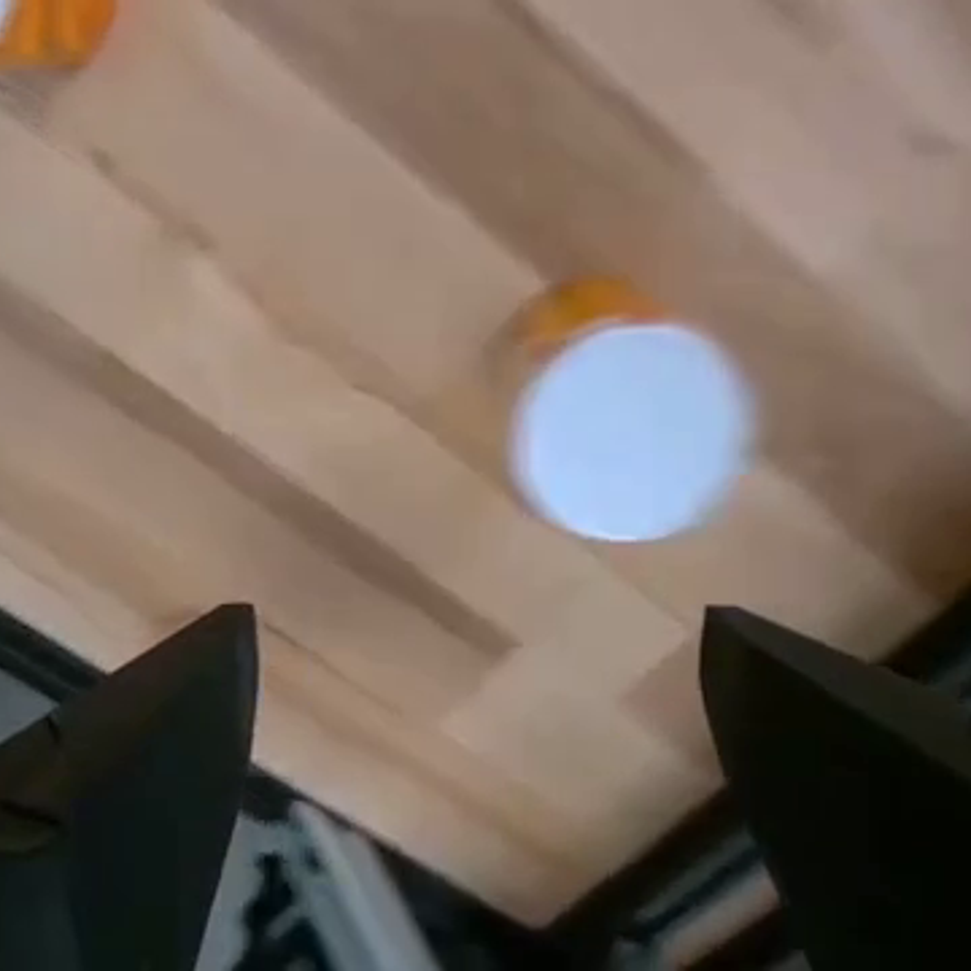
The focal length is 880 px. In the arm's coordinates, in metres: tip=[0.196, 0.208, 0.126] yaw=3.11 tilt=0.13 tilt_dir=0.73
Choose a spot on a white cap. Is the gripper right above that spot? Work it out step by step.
White cap: pixel (637, 405)
Spot straight below the gripper: (498, 328)
Error right in the picture ≈ 0.027 m
Error up in the picture ≈ 0.005 m (measured in the arm's xy plane; from this camera angle, the point appears below the landing spot)
Picture right, in the arm's axes = (cos(yaw), sin(yaw)) = (cos(3.11), sin(3.11)) = (-1.000, 0.032)
Picture up, in the arm's axes = (-sin(yaw), cos(yaw)) = (-0.032, -1.000)
Move = error right × picture right + error up × picture up = 0.027 × (-1.000, 0.032) + 0.005 × (-0.032, -1.000) = (-0.027, -0.004) m
Target = tip + move = (0.196, 0.208) + (-0.027, -0.004) = (0.169, 0.204) m
Length of the move = √((-0.027)² + (-0.004)²) = 0.027 m
Lined up (within 0.02 m)? 0.027 ≥ 0.02, so no
